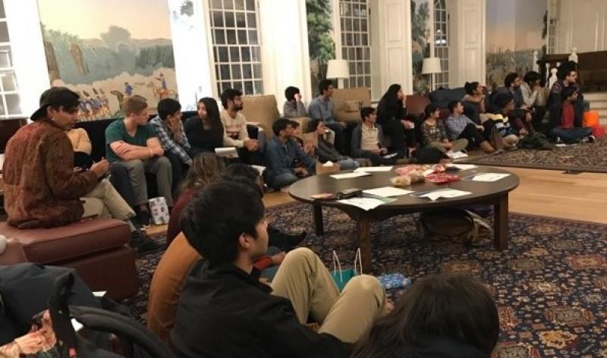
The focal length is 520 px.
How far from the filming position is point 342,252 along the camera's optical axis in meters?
3.53

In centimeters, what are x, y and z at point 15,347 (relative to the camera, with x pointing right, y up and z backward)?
(-71, -41, -127)

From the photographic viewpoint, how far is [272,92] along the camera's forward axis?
7.81 m

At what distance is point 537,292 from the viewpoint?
106 inches

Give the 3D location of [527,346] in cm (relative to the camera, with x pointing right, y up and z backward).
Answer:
(94, -70, -217)

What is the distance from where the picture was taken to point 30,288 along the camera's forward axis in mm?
1661

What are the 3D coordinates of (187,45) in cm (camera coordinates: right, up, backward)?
(-154, 177, -684)

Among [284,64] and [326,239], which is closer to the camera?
[326,239]

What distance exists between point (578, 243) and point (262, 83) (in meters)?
5.34

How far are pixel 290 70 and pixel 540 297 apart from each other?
5707mm

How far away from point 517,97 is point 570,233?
18.7 ft

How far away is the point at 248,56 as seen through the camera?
7492mm

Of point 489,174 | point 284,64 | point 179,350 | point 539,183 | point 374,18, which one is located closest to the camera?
point 179,350

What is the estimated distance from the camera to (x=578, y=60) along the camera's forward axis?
12.0 m

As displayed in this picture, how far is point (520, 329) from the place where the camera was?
91.4 inches

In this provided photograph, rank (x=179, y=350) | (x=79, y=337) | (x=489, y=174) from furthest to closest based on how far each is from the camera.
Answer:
(x=489, y=174) > (x=179, y=350) > (x=79, y=337)

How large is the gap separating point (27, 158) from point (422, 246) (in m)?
2.50

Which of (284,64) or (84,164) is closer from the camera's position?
(84,164)

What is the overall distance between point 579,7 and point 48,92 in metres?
13.3

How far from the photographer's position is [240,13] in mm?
7324

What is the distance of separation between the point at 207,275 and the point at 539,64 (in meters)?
11.7

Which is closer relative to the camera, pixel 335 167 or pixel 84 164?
pixel 84 164

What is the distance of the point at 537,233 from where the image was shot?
3.62 meters
